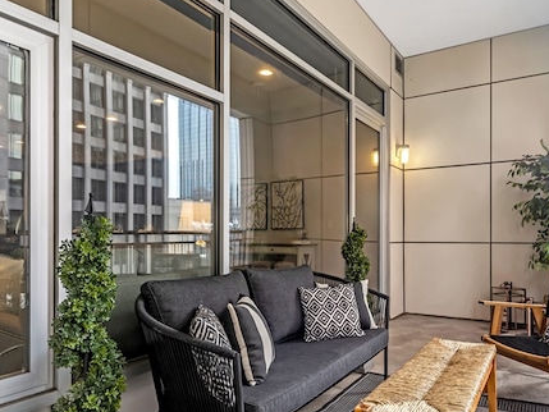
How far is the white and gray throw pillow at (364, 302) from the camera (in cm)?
321.7
